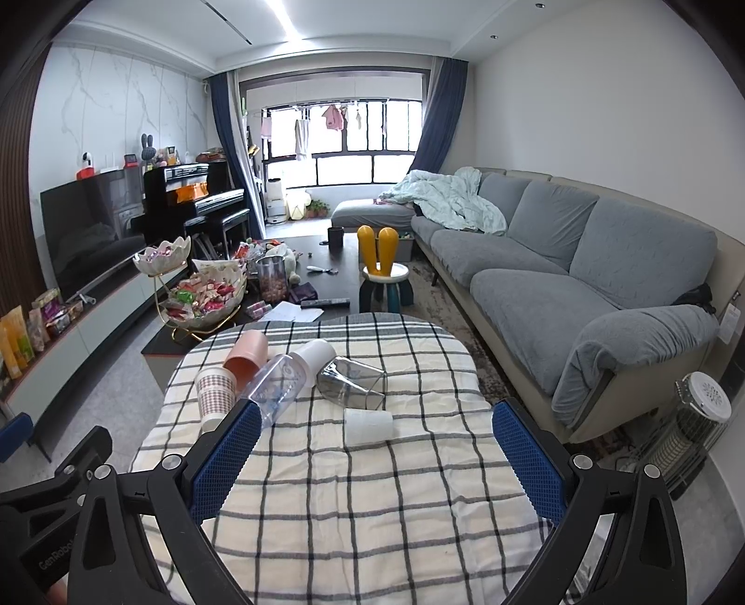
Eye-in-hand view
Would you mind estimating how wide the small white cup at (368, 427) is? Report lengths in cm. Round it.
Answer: 7
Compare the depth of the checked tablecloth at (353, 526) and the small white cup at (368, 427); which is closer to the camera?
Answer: checked tablecloth
